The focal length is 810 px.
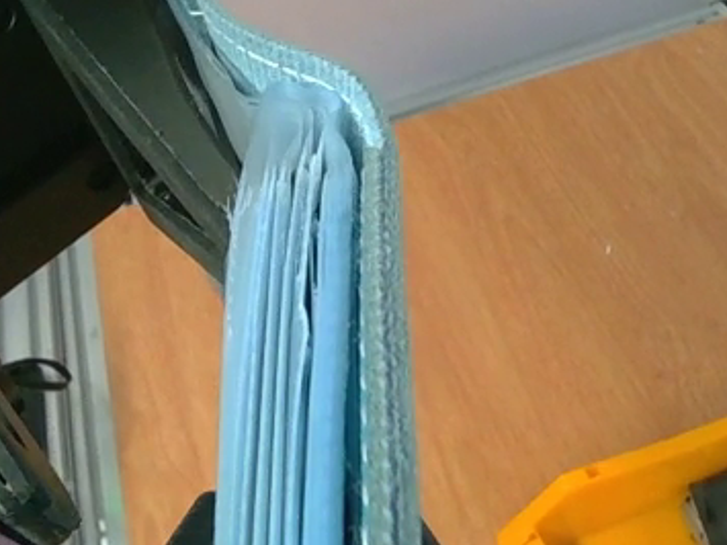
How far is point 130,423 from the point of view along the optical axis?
0.578 meters

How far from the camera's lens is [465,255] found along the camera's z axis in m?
0.635

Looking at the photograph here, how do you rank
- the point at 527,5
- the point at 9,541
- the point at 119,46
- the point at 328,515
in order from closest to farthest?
the point at 328,515, the point at 119,46, the point at 9,541, the point at 527,5

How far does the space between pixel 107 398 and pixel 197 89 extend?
0.514 m

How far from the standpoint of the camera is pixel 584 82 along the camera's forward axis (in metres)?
0.734

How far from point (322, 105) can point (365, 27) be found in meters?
0.681

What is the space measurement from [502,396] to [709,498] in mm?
141

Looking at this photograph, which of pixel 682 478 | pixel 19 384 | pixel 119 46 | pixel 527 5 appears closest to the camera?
pixel 119 46

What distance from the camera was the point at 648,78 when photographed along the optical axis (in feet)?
2.386

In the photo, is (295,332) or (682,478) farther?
(682,478)

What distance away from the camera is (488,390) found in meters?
0.564

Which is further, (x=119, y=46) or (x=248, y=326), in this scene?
(x=119, y=46)

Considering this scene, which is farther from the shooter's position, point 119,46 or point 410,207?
point 410,207

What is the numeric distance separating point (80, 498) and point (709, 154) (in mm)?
549

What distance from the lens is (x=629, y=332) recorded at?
57.8cm

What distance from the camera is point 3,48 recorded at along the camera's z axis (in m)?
0.142

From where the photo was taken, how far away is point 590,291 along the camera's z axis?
0.602 meters

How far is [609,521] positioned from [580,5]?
0.507 m

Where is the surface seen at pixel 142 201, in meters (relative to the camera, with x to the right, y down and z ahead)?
(-0.046, -0.015, 0.162)

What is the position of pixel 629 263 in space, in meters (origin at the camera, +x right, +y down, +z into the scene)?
(0.195, -0.007, 0.613)

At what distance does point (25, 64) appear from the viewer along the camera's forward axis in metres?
0.147

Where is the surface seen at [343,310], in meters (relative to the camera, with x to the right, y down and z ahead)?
(-0.002, 0.003, 0.060)

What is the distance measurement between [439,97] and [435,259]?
0.703 feet
